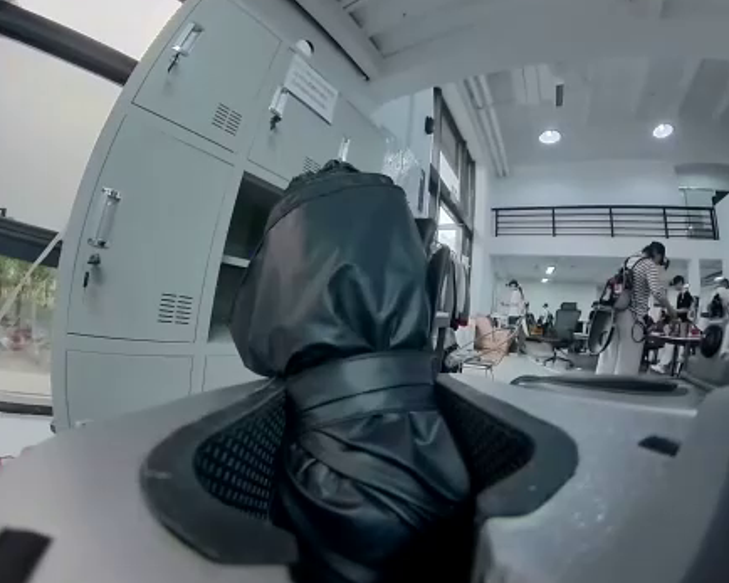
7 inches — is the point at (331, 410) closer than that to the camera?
Yep.
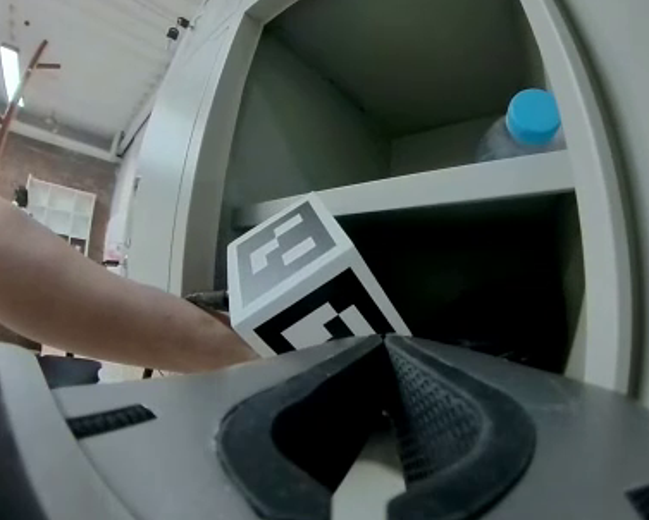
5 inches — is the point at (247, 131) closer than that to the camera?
Nope.
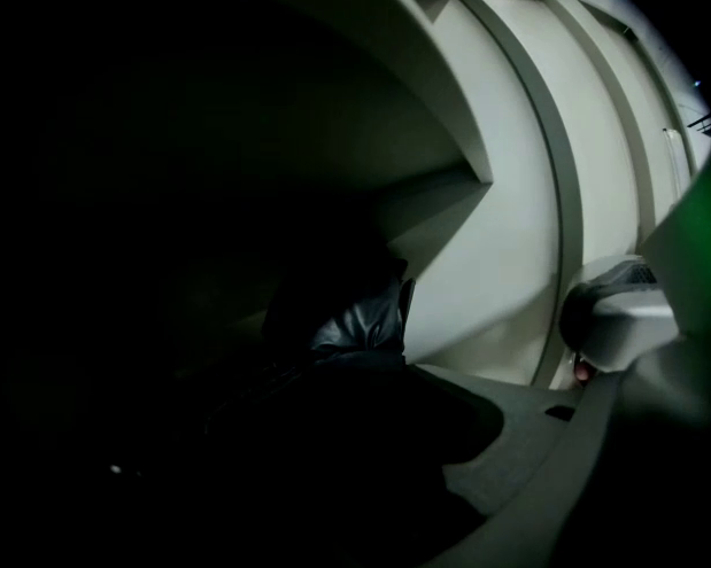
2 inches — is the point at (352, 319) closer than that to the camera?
Nope.
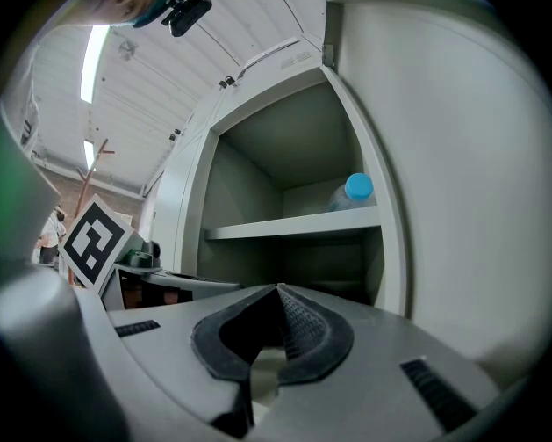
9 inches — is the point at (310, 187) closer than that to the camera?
Nope.
